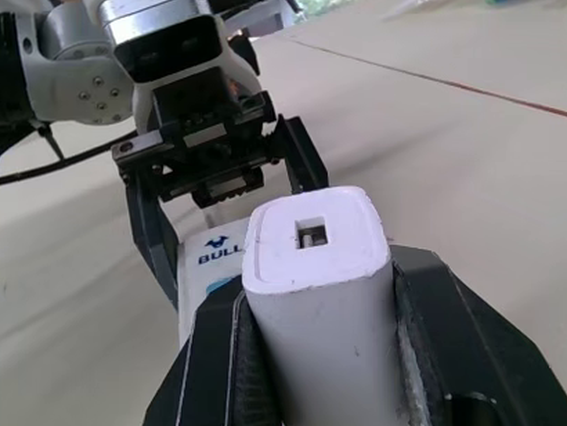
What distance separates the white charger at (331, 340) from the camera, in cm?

7.9 cm

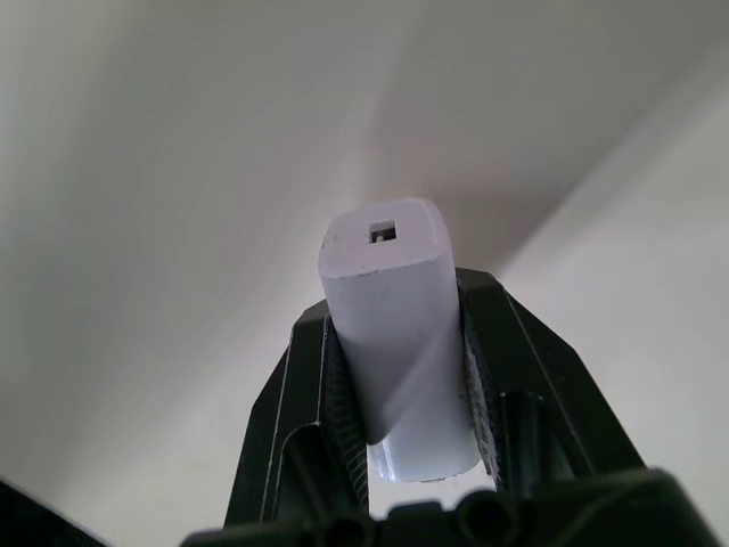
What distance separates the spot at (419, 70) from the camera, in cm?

9.5 cm

